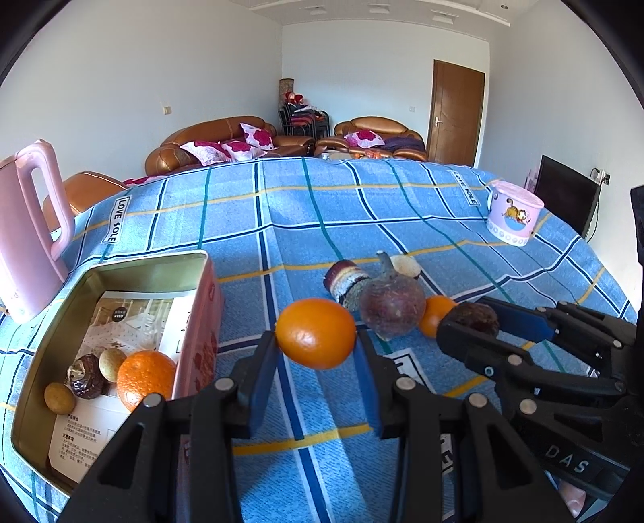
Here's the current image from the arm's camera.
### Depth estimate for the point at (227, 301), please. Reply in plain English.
In this image, the depth of the point at (227, 301) is roughly 0.206 m.

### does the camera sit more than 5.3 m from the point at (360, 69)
No.

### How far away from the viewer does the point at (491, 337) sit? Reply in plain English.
The range from the camera to the point at (491, 337) is 0.092 m.

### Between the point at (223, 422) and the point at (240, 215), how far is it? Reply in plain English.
The distance from the point at (240, 215) to the point at (223, 422) is 0.288 m.

